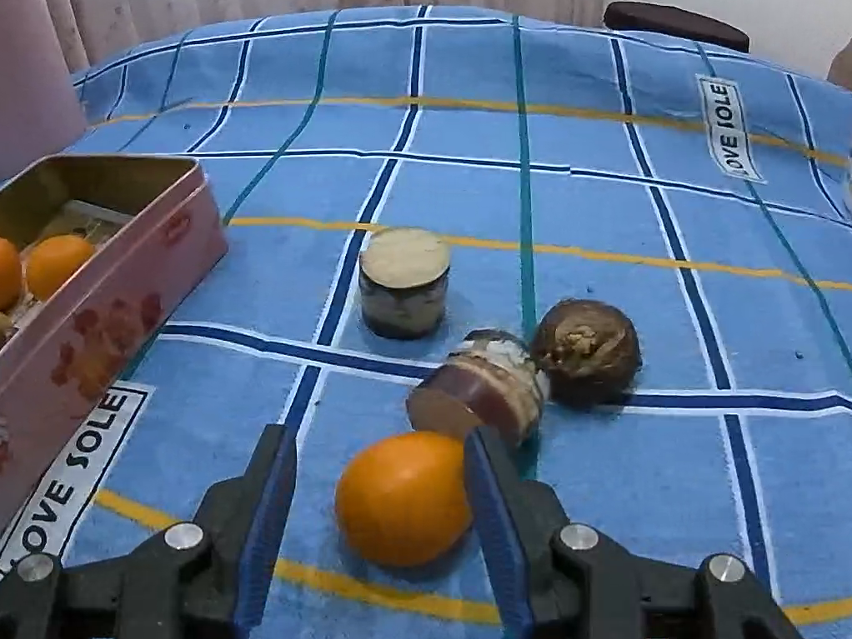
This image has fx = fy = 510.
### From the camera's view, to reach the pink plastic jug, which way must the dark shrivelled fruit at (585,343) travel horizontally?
left

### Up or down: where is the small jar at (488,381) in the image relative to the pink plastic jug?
down

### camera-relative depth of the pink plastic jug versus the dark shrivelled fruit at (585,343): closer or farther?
farther

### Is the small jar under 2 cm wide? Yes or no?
no

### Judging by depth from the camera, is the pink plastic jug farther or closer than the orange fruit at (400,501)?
farther

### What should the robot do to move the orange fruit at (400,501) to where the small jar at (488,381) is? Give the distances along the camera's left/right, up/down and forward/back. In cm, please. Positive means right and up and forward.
(+2.4, +2.6, +2.0)

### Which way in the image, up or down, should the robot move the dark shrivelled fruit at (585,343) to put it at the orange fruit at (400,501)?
down

